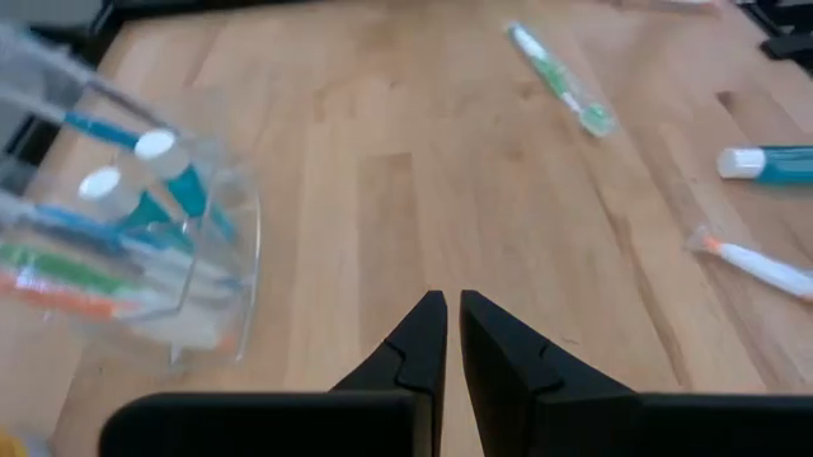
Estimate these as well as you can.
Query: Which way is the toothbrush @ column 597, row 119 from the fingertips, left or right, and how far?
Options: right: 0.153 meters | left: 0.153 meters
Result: right: 0.153 meters
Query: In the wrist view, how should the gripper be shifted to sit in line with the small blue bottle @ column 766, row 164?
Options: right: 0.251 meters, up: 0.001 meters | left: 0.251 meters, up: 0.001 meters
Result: right: 0.251 meters, up: 0.001 meters
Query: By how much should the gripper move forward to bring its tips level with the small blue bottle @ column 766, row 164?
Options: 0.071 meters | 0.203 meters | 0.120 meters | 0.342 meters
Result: 0.203 meters
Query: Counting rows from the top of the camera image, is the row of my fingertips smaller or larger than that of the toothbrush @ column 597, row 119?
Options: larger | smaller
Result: larger
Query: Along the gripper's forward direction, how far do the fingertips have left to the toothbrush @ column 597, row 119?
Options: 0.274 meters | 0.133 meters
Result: 0.274 meters
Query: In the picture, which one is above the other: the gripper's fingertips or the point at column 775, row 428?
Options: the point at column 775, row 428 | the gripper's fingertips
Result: the gripper's fingertips
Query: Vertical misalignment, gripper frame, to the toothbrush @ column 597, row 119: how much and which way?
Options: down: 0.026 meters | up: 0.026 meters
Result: up: 0.026 meters
